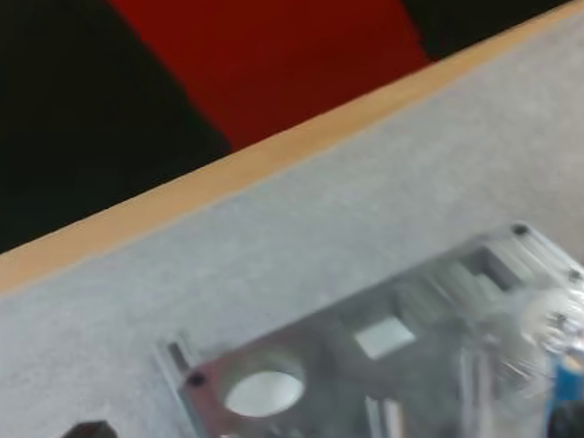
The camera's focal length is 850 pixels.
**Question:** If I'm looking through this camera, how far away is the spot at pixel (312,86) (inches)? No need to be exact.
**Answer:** Approx. 44 in

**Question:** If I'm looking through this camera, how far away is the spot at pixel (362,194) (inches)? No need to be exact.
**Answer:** Approx. 26 in

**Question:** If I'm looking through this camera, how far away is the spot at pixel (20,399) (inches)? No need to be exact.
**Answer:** Approx. 21 in

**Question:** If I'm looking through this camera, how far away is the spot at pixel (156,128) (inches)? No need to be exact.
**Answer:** Approx. 40 in

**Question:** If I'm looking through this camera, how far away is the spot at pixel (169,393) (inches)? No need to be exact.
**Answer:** Approx. 21 in

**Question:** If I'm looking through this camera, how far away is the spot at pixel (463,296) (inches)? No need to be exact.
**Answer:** Approx. 19 in

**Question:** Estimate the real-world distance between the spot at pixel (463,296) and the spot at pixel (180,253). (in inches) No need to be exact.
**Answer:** Approx. 9 in

